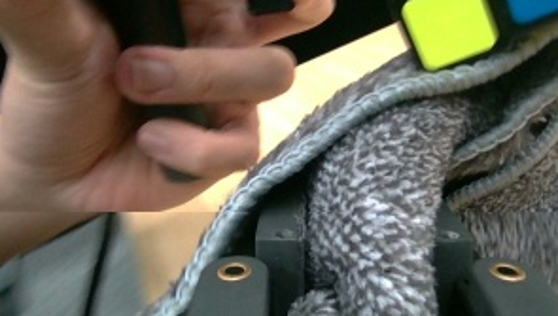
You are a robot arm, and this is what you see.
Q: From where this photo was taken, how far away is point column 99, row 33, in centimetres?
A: 14.0 centimetres
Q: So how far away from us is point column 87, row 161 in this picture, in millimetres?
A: 168 millimetres
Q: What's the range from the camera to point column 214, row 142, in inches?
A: 6.2 inches
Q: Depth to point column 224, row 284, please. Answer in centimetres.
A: 6.8 centimetres
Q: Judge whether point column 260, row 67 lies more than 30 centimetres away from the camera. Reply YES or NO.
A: NO
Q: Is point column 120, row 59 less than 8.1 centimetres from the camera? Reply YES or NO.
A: NO
